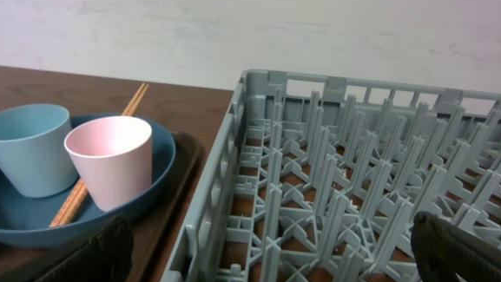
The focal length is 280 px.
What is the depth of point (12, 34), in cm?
58.6
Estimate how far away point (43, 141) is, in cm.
26.5
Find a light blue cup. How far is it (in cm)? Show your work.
Location: (29, 127)
Edge pixels: (26, 105), (37, 197)
Apparent span = sqrt((37 - 26)^2 + (197 - 105)^2) = 93 px
Real span ≈ 10.0 cm
Depth = focal length * real span / apparent span = 280 * 10.0 / 93 = 30.1 cm
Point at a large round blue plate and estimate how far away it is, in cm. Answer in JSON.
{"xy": [22, 214], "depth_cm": 28.6}
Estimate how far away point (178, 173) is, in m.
0.368
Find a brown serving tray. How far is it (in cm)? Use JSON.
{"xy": [10, 257], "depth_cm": 25.1}
